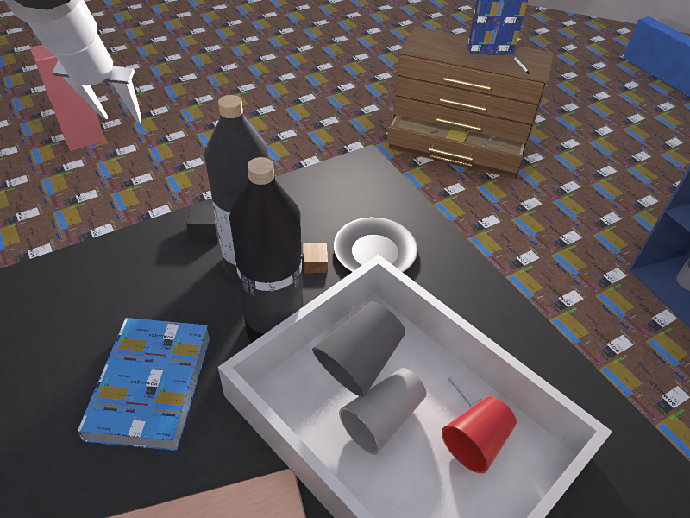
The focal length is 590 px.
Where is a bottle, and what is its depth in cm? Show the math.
Pixel: (266, 250)
Endpoints: (235, 252), (300, 243)
Apparent size = sqrt((300 - 235)^2 + (252 - 243)^2) = 66 px
Actual size: about 8.2 cm
Distance from the camera = focal length * actual size / apparent size = 590 * 8.2 / 66 = 73.3 cm
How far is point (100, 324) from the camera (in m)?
0.893
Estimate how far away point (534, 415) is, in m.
0.798
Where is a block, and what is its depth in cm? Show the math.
Pixel: (315, 257)
Endpoints: (315, 242), (315, 272)
Apparent size = 272 - 242 = 30 px
Actual size: about 5.0 cm
Distance from the camera = focal length * actual size / apparent size = 590 * 5.0 / 30 = 98.3 cm
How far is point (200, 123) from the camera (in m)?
2.552
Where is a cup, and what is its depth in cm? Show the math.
Pixel: (360, 347)
Endpoints: (342, 324), (384, 366)
Apparent size = sqrt((384 - 342)^2 + (366 - 324)^2) = 59 px
Actual size: about 7.4 cm
Distance from the camera = focal length * actual size / apparent size = 590 * 7.4 / 59 = 74.0 cm
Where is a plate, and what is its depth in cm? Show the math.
Pixel: (373, 242)
Endpoints: (334, 244), (417, 244)
Apparent size = 417 - 334 = 83 px
Actual size: about 14.2 cm
Distance from the camera = focal length * actual size / apparent size = 590 * 14.2 / 83 = 100.9 cm
